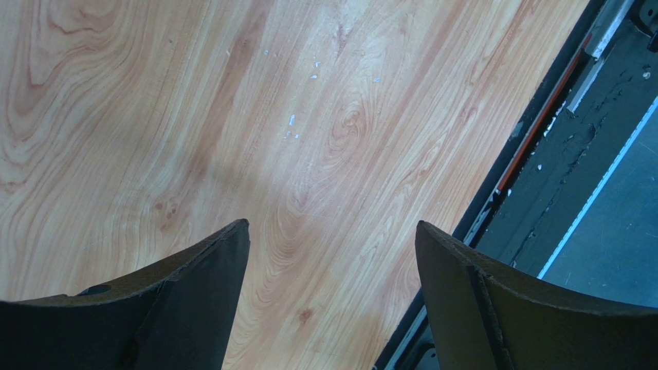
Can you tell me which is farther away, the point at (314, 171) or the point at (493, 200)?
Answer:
The point at (493, 200) is the more distant one.
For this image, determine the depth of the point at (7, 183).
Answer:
The point at (7, 183) sits about 227 millimeters away.
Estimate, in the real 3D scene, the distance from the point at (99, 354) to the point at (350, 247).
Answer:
Straight line: 280 millimeters.
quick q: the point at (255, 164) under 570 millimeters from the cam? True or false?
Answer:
true
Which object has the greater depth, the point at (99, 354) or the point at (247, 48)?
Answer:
The point at (247, 48) lies farther out.
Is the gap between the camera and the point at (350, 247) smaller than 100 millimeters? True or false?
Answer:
false
